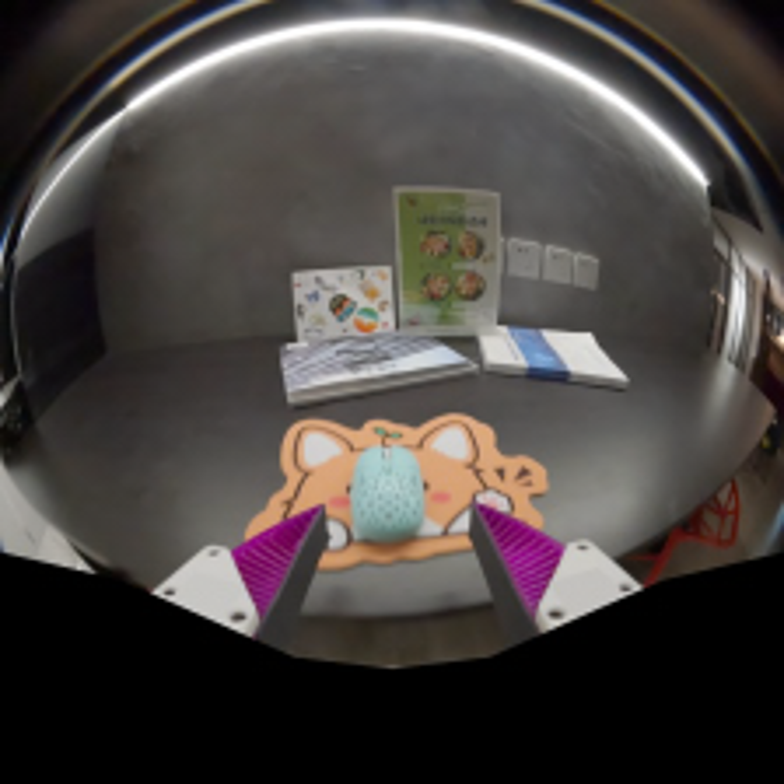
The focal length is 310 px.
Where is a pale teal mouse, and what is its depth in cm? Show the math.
Position in the image: (386, 495)
Edge pixels: (351, 493), (421, 493)
Apparent size = 421 − 351 = 70 px
True size ≈ 5.4 cm
Distance = focal length × true size ÷ apparent size = 310 × 5.4 ÷ 70 = 23.9 cm
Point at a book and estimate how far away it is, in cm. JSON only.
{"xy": [554, 355], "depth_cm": 53.0}
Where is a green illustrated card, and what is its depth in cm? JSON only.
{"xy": [446, 239], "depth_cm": 54.2}
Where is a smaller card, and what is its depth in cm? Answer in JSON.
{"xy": [351, 299], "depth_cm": 62.3}
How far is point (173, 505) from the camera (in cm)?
22.7
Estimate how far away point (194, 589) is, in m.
0.064
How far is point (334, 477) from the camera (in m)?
0.280
